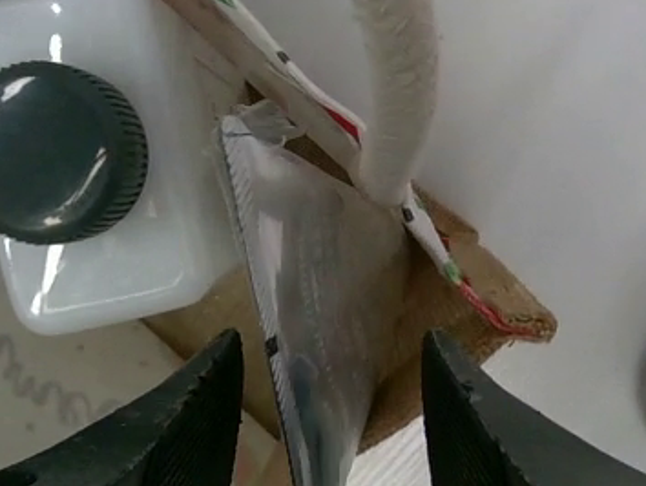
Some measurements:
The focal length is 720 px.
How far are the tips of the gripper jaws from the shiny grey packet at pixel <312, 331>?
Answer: around 1.2 cm
